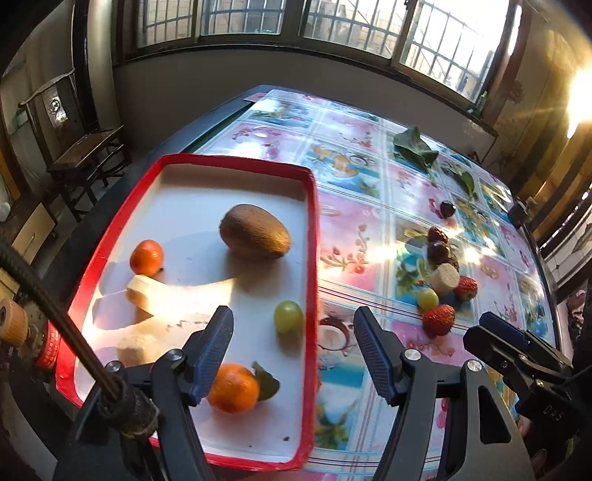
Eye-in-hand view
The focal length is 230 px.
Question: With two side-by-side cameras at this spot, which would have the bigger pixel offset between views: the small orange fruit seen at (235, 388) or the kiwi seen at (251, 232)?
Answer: The small orange fruit

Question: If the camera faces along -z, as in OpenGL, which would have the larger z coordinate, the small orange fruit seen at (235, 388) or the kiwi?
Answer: The small orange fruit

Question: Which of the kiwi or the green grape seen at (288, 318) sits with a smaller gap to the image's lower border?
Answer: The green grape

